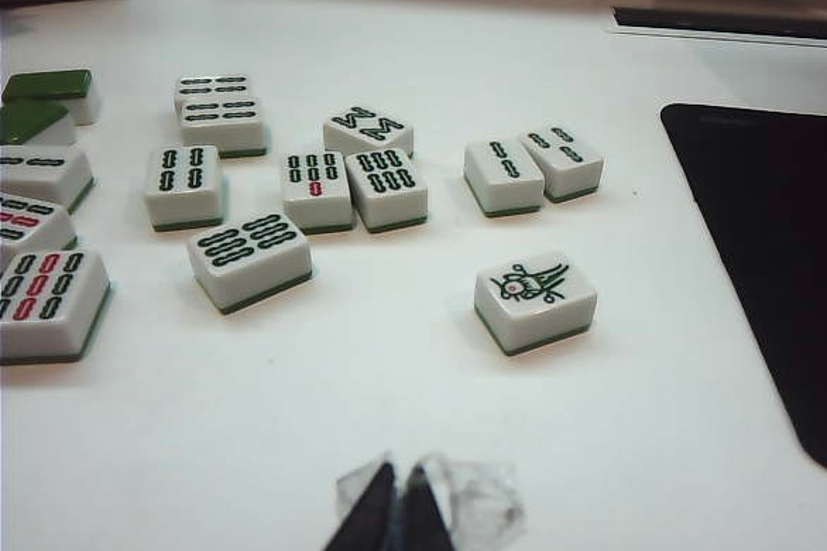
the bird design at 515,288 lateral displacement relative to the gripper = right by 30 mm
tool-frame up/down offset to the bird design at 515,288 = down by 71 mm
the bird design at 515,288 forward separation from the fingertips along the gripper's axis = 158 mm
